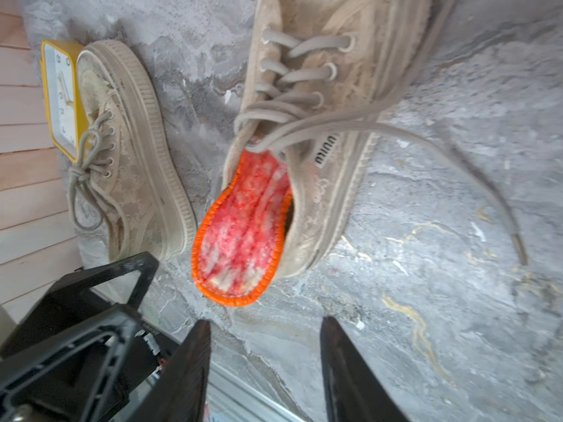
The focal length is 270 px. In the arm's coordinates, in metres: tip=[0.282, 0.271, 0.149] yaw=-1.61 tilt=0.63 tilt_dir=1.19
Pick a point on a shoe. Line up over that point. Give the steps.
Shoe: at (123, 175)
Where the gripper would land: (371, 212)
Offset right in the picture ≈ -0.238 m
Offset up in the picture ≈ 0.007 m
Picture right, in the arm's axes = (cos(yaw), sin(yaw)) = (cos(-1.61), sin(-1.61)) = (-0.039, -0.999)
Picture up, in the arm's axes = (-sin(yaw), cos(yaw)) = (0.999, -0.039)
Move = offset right × picture right + offset up × picture up = -0.238 × (-0.039, -0.999) + 0.007 × (0.999, -0.039) = (0.016, 0.237) m
Goal = tip + move = (0.282, 0.271) + (0.016, 0.237) = (0.298, 0.508) m
Length of the move = √(0.016² + 0.237²) = 0.238 m
Lined up before moving (within 0.02 m)? 0.238 ≥ 0.02, so no
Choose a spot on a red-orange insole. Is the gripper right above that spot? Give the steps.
Red-orange insole: at (242, 231)
Where the gripper would land: (371, 212)
Offset right in the picture ≈ -0.054 m
Offset up in the picture ≈ 0.004 m
Picture right, in the arm's axes = (cos(yaw), sin(yaw)) = (cos(-1.61), sin(-1.61)) = (-0.039, -0.999)
Picture up, in the arm's axes = (-sin(yaw), cos(yaw)) = (0.999, -0.039)
Move = offset right × picture right + offset up × picture up = -0.054 × (-0.039, -0.999) + 0.004 × (0.999, -0.039) = (0.006, 0.054) m
Goal = tip + move = (0.282, 0.271) + (0.006, 0.054) = (0.288, 0.325) m
Length of the move = √(0.006² + 0.054²) = 0.054 m
Lined up (within 0.02 m)? 0.054 ≥ 0.02, so no
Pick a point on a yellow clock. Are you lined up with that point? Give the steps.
Yellow clock: at (65, 112)
Where the gripper would land: (371, 212)
Offset right in the picture ≈ -0.415 m
Offset up in the picture ≈ 0.063 m
Picture right, in the arm's axes = (cos(yaw), sin(yaw)) = (cos(-1.61), sin(-1.61)) = (-0.039, -0.999)
Picture up, in the arm's axes = (-sin(yaw), cos(yaw)) = (0.999, -0.039)
Move = offset right × picture right + offset up × picture up = -0.415 × (-0.039, -0.999) + 0.063 × (0.999, -0.039) = (0.079, 0.412) m
Goal = tip + move = (0.282, 0.271) + (0.079, 0.412) = (0.361, 0.683) m
Length of the move = √(0.079² + 0.412²) = 0.420 m
Lined up (within 0.02 m)? 0.420 ≥ 0.02, so no
